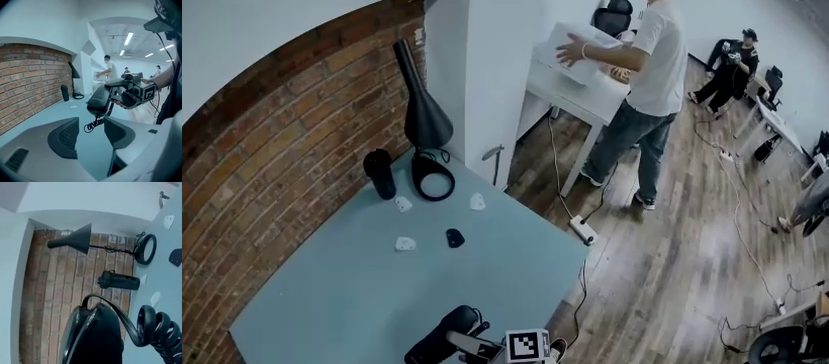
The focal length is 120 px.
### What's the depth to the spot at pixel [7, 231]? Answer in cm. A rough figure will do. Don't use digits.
Sixty-seven centimetres.

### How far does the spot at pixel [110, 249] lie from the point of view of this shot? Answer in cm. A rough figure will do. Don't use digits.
Sixty-six centimetres.

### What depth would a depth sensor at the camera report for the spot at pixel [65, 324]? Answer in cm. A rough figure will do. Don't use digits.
Sixty-four centimetres.

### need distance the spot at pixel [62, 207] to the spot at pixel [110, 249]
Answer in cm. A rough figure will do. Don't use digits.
Thirty-three centimetres.

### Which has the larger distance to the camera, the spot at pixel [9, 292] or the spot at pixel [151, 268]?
The spot at pixel [9, 292].

